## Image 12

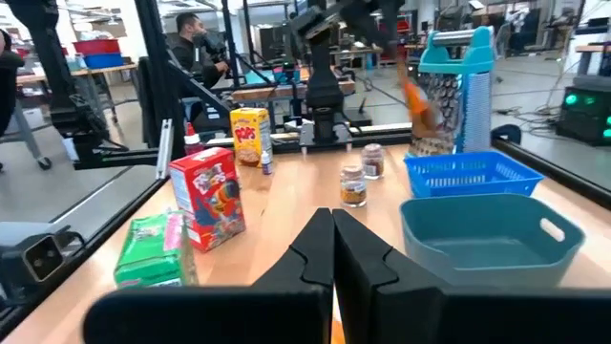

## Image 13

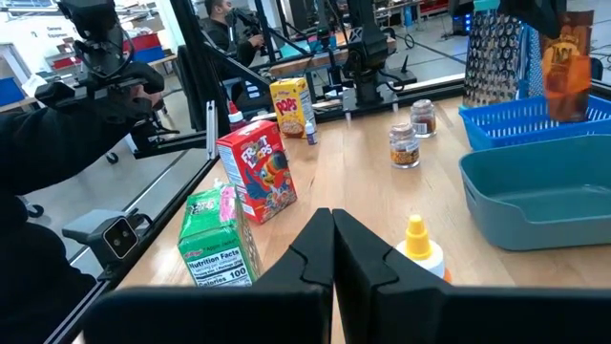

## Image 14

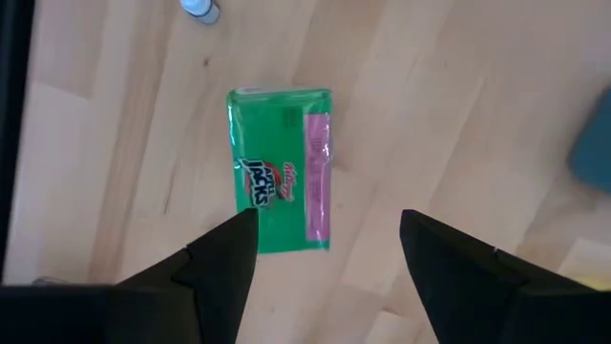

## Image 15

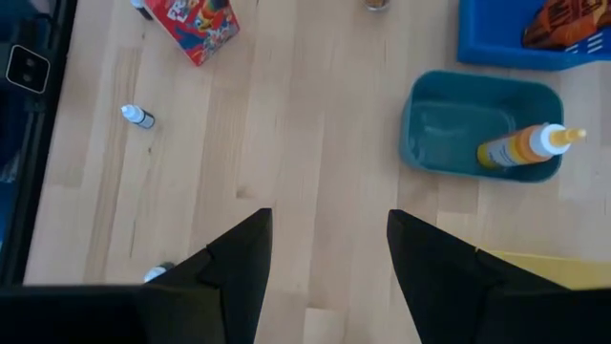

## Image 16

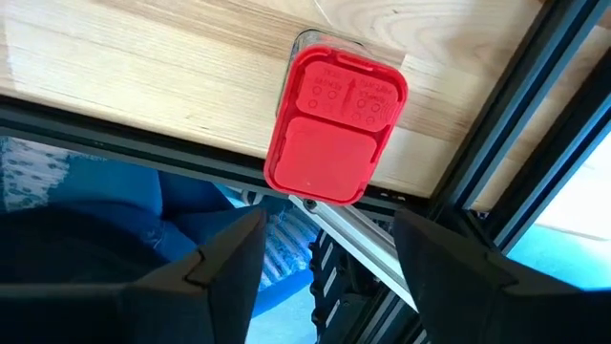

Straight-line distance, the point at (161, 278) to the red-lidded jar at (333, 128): 0.3 ft.
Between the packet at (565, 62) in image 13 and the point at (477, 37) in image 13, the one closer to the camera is the packet at (565, 62) in image 13.
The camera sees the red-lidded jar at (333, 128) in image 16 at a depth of 0.4 ft.
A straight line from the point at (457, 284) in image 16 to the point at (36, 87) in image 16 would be 0.8 ft long.
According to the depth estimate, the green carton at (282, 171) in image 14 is 0.4 ft from the camera.
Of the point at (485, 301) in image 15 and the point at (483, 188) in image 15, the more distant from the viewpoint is the point at (483, 188) in image 15.
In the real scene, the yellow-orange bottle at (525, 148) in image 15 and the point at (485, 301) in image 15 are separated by 1.0 ft, point to point.
